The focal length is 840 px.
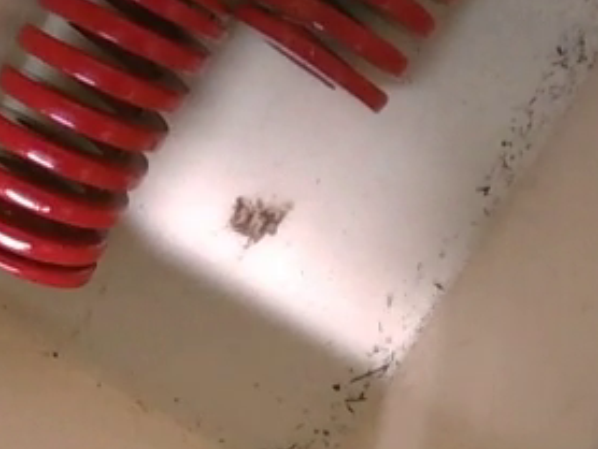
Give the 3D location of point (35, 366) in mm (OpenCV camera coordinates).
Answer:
(-49, 26, 153)

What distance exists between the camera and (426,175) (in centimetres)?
16.0

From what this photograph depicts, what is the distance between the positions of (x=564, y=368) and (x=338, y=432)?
0.061m

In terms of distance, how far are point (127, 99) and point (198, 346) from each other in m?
0.053

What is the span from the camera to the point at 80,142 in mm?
138

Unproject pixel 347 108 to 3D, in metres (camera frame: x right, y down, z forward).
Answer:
(0.009, -0.022, 0.158)

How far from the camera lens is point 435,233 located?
0.162 meters

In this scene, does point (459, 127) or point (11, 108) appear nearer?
point (11, 108)

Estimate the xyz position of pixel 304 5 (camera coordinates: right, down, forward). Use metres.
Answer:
(0.001, -0.035, 0.134)

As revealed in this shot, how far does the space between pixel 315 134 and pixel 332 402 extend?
5.4 cm

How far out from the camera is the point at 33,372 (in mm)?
151

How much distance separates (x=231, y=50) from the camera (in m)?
0.155

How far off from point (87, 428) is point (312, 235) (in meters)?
0.055

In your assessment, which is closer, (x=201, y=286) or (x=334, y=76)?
(x=334, y=76)

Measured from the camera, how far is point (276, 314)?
163mm

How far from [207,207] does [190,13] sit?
39 millimetres

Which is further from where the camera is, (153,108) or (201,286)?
(201,286)

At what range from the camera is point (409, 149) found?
16.0 cm

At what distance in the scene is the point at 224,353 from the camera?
0.539ft

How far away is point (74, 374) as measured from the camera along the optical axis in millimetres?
160

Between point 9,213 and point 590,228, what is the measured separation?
9.4 centimetres
